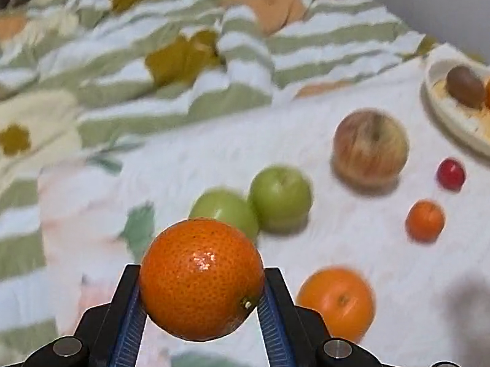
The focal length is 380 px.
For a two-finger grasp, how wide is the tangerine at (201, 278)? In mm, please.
35
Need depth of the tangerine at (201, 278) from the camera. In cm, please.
9.7
